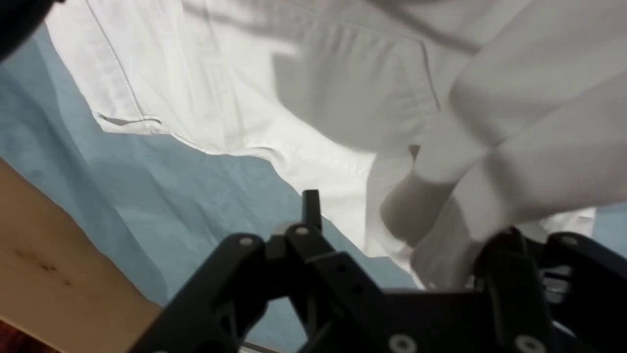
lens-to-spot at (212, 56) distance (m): 0.26
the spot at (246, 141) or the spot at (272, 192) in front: spot at (246, 141)
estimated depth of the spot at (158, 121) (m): 0.30
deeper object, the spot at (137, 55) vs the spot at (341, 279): spot at (137, 55)
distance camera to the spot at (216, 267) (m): 0.10
